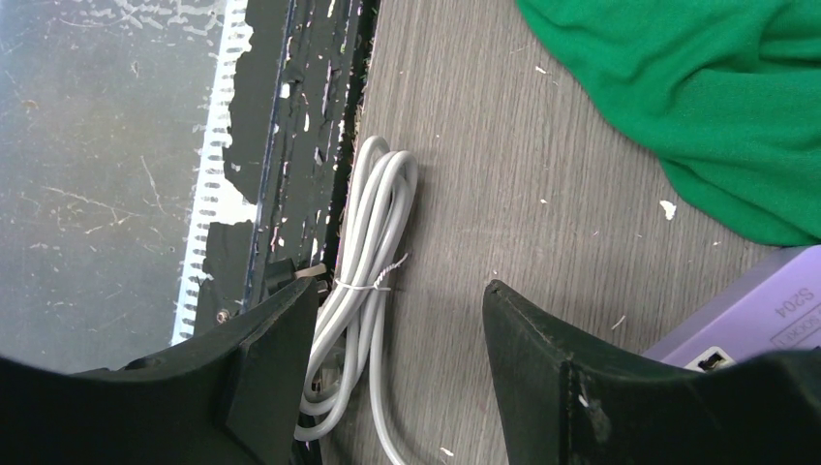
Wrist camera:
Against the white strip at column 221, row 203, in depth from the camera, the purple power strip at column 759, row 319 is closer.
The correct sideways move for the gripper to line up with the white strip at column 221, row 203 is to the left.
From the camera's view, relative to the white strip at column 221, row 203, the purple power strip at column 759, row 319 is on the right.
Toward the white strip at column 221, row 203, the purple power strip at column 759, row 319 must move in the image in this vertical direction: up.
